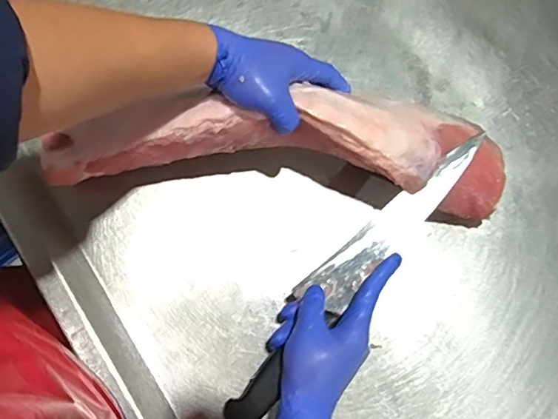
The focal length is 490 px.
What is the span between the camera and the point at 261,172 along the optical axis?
554 millimetres

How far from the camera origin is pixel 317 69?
473 mm

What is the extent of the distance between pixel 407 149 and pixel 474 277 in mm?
172

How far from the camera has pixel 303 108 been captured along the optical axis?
0.44 m

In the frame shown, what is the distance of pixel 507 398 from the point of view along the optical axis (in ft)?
1.66

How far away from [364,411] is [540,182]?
31.6 cm

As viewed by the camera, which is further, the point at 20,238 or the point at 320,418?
the point at 20,238

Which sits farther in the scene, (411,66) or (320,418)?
(411,66)

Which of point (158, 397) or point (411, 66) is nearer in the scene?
point (158, 397)

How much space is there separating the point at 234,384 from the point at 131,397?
0.329ft

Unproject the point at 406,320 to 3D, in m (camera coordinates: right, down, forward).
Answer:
(0.136, 0.118, 0.524)

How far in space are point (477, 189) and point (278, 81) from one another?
9.18 inches

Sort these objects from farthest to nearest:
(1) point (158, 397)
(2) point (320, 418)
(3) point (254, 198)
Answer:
(3) point (254, 198) > (1) point (158, 397) > (2) point (320, 418)

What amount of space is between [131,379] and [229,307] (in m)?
0.12

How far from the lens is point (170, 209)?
542mm

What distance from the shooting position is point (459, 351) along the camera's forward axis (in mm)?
515

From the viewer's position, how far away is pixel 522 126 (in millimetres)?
561

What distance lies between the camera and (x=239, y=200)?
21.63 inches

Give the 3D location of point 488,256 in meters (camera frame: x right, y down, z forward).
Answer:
(0.228, 0.051, 0.537)

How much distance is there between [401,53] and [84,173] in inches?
14.87

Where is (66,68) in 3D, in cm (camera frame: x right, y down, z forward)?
(-13.9, -9.2, 32.1)

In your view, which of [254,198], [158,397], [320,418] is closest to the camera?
[320,418]

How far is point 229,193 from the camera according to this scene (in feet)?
1.80
